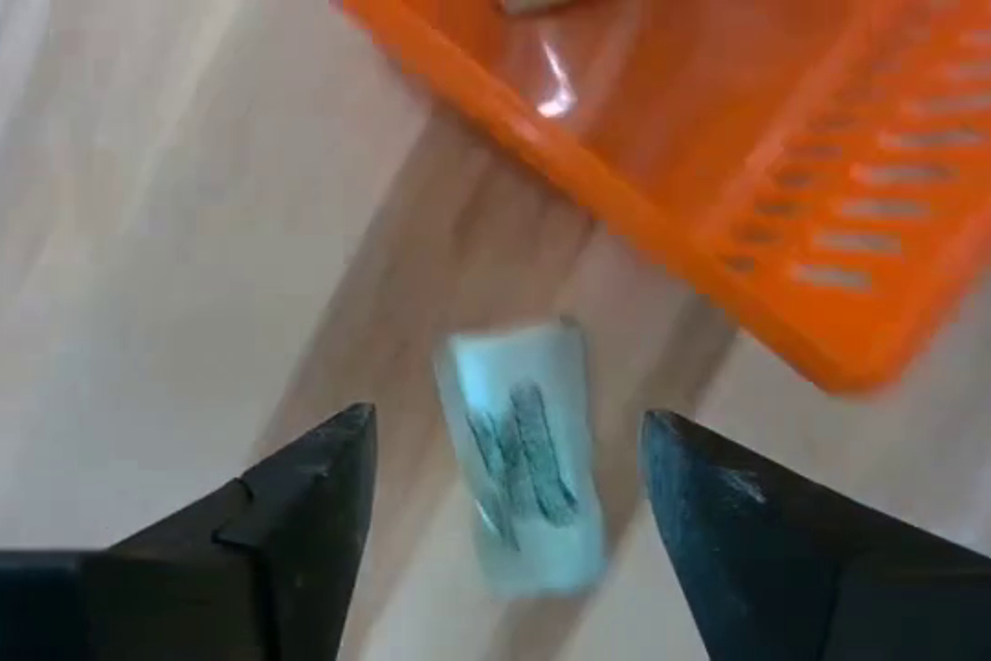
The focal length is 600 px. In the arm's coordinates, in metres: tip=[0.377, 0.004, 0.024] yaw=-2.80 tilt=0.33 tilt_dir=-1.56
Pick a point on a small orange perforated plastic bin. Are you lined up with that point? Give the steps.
Small orange perforated plastic bin: pixel (801, 138)
Going straight down, the gripper lands at: (498, 416)
Gap right in the image ≈ 0.065 m
Gap up in the image ≈ 0.062 m
Image right, in the arm's axes = (cos(yaw), sin(yaw)) = (cos(-2.80), sin(-2.80)) = (-0.942, -0.335)
Image up, in the arm's axes = (-sin(yaw), cos(yaw)) = (0.335, -0.942)
Move = gap right × image right + gap up × image up = 0.065 × (-0.942, -0.335) + 0.062 × (0.335, -0.942) = (-0.040, -0.080) m
New position = tip + move = (0.377, 0.004) + (-0.040, -0.080) = (0.337, -0.076) m
Distance to move = √((-0.040)² + (-0.080)²) = 0.089 m
Lined up (within 0.02 m)? 0.089 ≥ 0.02, so no
